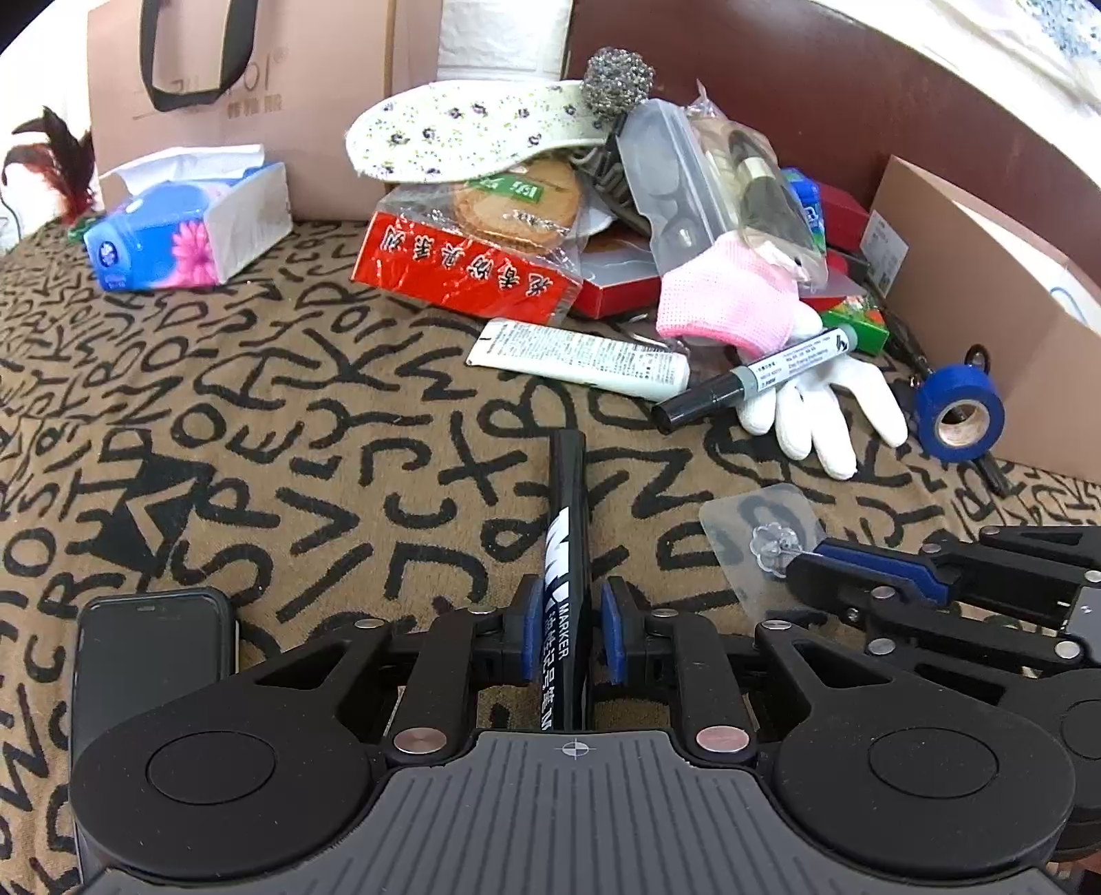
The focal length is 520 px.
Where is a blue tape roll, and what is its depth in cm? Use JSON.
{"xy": [957, 386], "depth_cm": 21.5}
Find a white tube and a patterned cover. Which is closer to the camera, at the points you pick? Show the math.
White tube: pixel (640, 371), depth ≈ 22.7 cm
Patterned cover: pixel (288, 436), depth ≈ 19.1 cm
Comparison: 19.1 < 22.7
Answer: patterned cover
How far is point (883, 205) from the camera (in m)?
0.358
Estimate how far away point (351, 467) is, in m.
0.187
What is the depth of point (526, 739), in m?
0.060
